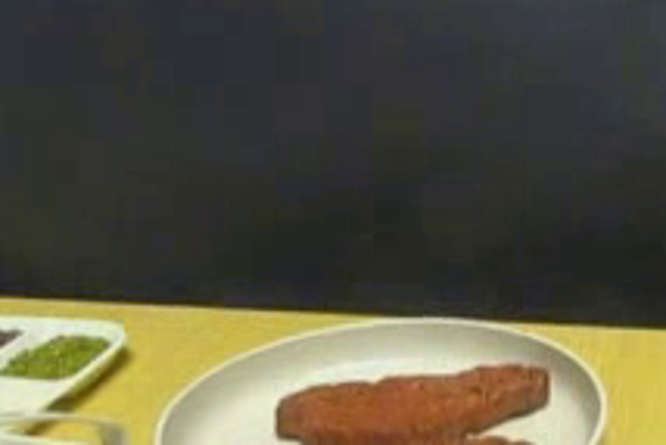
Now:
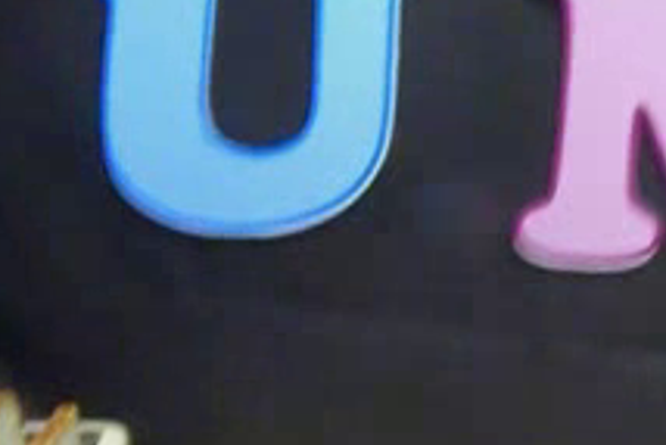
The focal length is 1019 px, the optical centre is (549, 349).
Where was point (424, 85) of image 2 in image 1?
out of view
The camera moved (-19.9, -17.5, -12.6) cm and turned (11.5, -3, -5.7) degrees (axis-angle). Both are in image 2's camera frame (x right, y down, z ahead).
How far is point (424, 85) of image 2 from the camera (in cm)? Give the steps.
In image 1: out of view, so can't triangulate
Depth by eye ≈ 76.3 cm
